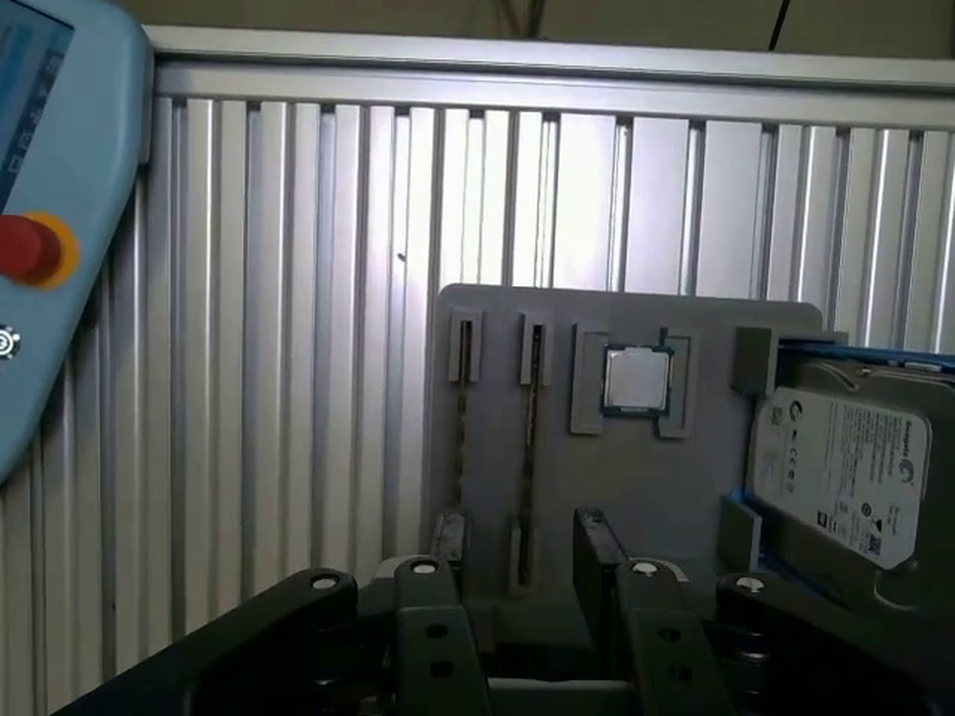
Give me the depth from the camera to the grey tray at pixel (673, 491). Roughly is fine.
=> Roughly 0.32 metres from the viewpoint.
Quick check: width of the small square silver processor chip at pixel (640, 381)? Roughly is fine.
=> About 0.03 metres across.
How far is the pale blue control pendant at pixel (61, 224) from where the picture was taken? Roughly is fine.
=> Approximately 0.29 metres.
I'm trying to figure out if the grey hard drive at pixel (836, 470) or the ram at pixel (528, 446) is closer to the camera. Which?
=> The grey hard drive is nearer.
